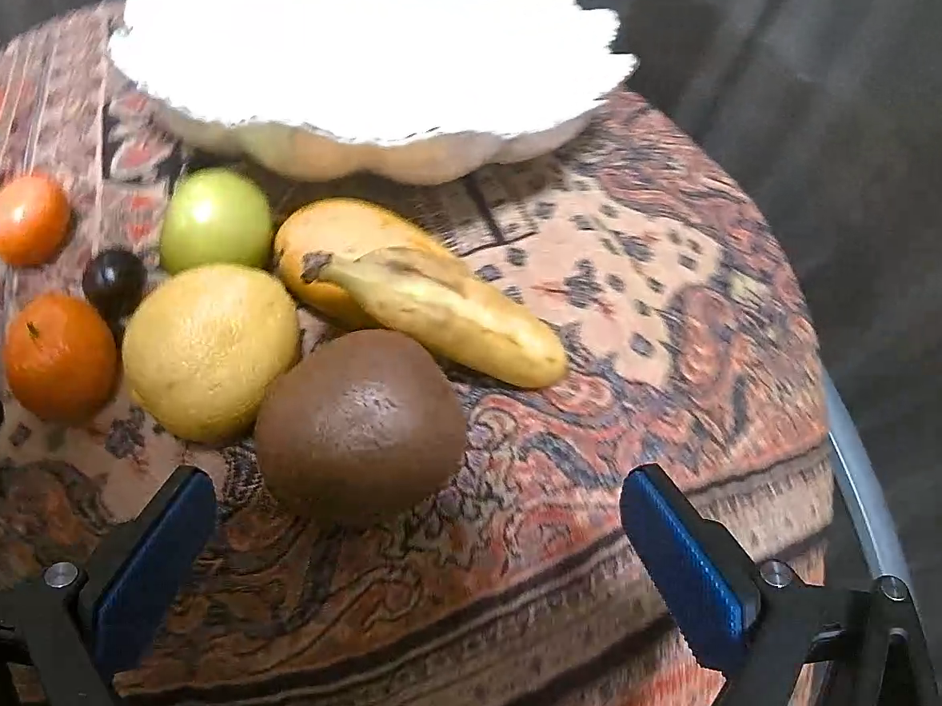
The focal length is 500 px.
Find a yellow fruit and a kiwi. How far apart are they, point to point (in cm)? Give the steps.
Yellow fruit: pixel (208, 341), depth ~ 12.9 cm
Kiwi: pixel (363, 428), depth ~ 12.8 cm
Difference across the image ~ 4.9 cm
Depth difference = 12.9 - 12.8 = 0.1 cm
Total distance = sqrt(difference across the image**2 + depth difference**2) = sqrt(4.9**2 + 0.1**2) = 4.9 cm
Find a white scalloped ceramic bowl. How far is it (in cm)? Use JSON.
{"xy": [408, 57], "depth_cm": 29.0}
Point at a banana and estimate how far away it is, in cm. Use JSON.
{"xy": [425, 295], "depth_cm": 14.8}
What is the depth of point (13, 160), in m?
0.216
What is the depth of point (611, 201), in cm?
24.9
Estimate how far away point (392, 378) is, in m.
0.133
